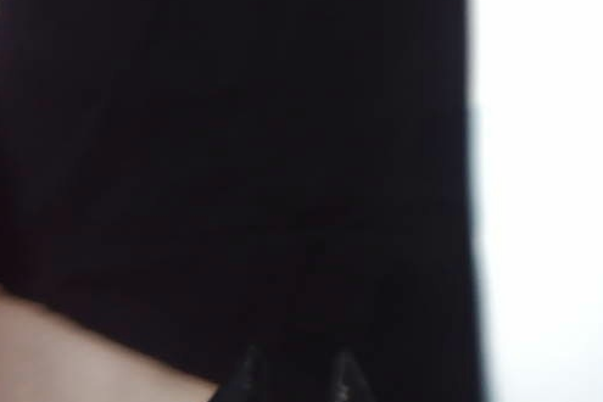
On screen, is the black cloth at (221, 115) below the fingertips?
no
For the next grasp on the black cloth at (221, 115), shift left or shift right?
left
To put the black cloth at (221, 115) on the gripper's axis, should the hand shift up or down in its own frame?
down
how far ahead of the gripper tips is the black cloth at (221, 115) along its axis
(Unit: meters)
0.182
